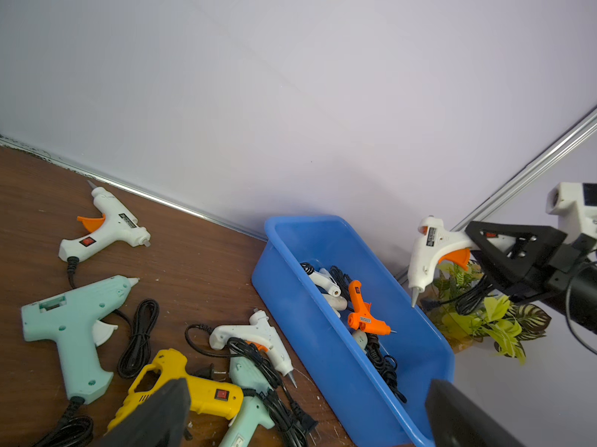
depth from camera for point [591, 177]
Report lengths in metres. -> Roughly 0.559m.
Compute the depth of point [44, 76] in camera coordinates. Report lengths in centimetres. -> Point [44, 76] sits about 37.6cm away.
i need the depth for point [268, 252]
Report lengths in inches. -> It's roughly 16.7in from the lens.
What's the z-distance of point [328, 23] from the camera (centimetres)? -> Close to 39.4cm.
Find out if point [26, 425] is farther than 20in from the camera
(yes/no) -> No
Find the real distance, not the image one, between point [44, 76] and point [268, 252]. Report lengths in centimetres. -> Roughly 39.4cm in a straight line.
